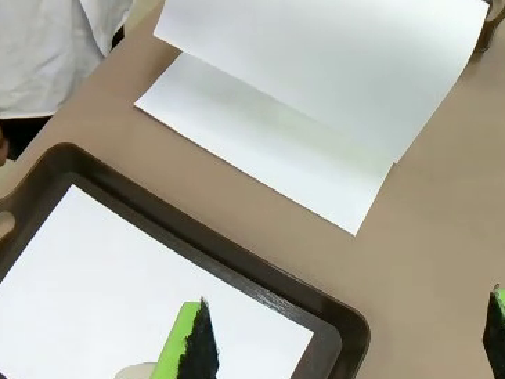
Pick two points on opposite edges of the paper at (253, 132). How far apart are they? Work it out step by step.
Actual size: about 29.5 cm
Edges: (157, 81), (374, 197)
Size in pixels = sqrt((374 - 157)^2 + (197 - 81)^2) = 246 px
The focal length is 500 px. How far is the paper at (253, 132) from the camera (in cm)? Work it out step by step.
Distance from the camera = focal length * actual size / size in pixels = 500 * 29.5 / 246 = 60.0 cm
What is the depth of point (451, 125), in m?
0.656
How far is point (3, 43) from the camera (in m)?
0.532
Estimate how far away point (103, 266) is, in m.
0.462
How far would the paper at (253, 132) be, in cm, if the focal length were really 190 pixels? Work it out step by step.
Distance from the camera = focal length * actual size / size in pixels = 190 * 29.5 / 246 = 22.8 cm
